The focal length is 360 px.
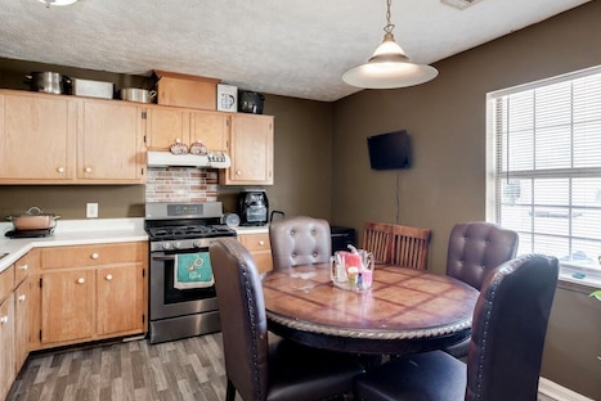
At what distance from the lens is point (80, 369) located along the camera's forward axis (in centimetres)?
274

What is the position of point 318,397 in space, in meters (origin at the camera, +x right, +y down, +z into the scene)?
(0.08, 0.87, 1.66)

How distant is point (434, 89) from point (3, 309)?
3540 mm

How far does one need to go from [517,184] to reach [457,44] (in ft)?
3.89

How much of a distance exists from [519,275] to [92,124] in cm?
346

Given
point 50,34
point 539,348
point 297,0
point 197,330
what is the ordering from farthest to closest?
point 197,330 → point 50,34 → point 297,0 → point 539,348

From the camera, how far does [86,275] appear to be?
3013 mm

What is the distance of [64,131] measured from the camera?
316 centimetres

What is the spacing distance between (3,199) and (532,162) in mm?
4385

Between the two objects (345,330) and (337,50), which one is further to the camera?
(337,50)

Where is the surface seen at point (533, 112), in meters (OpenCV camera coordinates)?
(1.67, -0.64, 2.58)

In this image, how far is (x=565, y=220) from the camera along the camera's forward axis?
244 centimetres

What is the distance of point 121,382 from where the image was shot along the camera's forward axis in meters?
2.57

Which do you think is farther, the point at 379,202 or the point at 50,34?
the point at 379,202

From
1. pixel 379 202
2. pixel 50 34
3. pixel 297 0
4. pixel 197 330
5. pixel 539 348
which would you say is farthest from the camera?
pixel 379 202

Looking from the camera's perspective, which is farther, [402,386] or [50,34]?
[50,34]

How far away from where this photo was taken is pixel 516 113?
2685 millimetres

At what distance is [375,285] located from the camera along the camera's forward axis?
6.81 feet

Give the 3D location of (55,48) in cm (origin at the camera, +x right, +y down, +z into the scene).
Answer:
(-202, -126, 292)

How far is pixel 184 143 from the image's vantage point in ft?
11.9

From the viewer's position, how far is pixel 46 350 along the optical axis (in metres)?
2.98

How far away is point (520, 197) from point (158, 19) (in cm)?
288

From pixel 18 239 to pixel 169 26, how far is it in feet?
6.83
